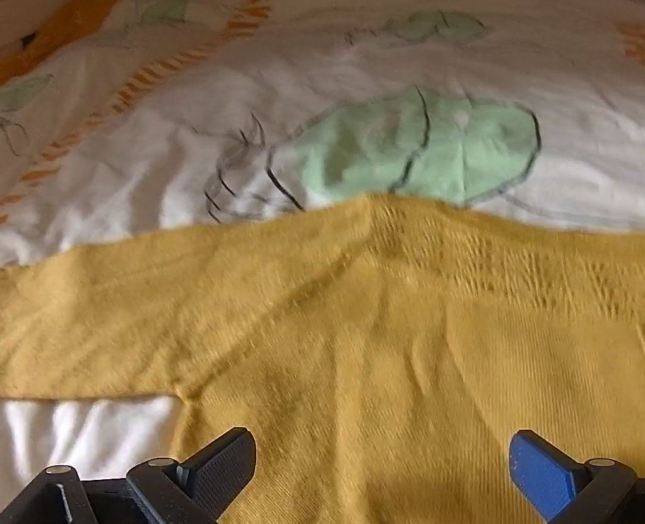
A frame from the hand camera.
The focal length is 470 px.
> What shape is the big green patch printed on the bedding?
A rounded, elongated oval
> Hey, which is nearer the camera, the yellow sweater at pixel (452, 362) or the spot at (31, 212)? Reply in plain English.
The yellow sweater at pixel (452, 362) is in front.
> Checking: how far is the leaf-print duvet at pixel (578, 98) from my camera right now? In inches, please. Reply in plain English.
I'd estimate 17.6 inches.
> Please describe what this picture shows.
A mustard-yellow knitted top lies spread out on white bedding printed with green and orange designs, with the dark tips of a gripper at the bottom edge.
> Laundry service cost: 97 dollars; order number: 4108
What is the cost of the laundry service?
97 dollars
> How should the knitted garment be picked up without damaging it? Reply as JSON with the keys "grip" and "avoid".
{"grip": "pinch a fold of the fabric gently and lift slowly", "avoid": "snagging or stretching the knit"}
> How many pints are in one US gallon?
8 pints
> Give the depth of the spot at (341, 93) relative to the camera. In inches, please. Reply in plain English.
The spot at (341, 93) sits about 20.6 inches away.
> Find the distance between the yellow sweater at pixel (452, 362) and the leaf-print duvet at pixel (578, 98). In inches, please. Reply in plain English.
About 16.2 inches.
